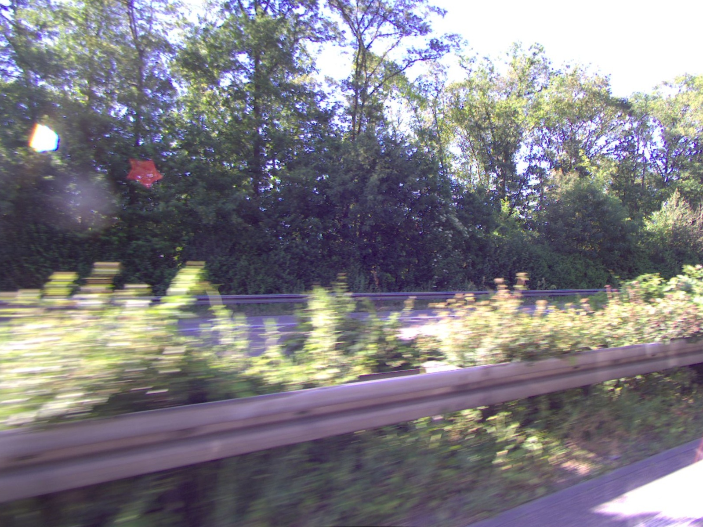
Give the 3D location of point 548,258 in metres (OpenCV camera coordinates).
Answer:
(13.11, -0.28, 28.27)

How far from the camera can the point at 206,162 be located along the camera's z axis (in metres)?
21.1

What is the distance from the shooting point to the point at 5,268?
1493 cm

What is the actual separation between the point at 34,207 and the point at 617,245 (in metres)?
35.1

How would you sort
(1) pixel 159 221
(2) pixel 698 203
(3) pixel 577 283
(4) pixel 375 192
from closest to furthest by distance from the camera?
(1) pixel 159 221, (4) pixel 375 192, (3) pixel 577 283, (2) pixel 698 203

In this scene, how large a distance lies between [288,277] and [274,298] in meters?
2.95

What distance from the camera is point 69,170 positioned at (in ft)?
52.7

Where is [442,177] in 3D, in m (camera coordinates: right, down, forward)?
(5.99, -5.43, 28.28)

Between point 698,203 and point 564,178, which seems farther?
point 698,203

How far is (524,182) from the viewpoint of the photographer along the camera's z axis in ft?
131

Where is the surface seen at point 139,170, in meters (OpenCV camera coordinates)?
(-8.45, -3.58, 17.71)

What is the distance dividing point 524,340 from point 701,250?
155ft

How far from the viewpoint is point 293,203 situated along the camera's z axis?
20.4m

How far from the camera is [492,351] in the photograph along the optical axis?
134 inches

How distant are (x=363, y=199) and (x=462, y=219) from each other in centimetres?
697

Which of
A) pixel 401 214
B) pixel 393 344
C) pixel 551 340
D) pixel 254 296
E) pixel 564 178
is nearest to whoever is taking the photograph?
pixel 551 340

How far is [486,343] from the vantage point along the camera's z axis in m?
3.29

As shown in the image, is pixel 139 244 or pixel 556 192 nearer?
pixel 139 244

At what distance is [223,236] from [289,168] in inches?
200

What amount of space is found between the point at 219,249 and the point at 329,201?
6105mm

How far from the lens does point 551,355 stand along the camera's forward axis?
142 inches

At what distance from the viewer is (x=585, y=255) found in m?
30.2

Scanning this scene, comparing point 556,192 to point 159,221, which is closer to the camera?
point 159,221
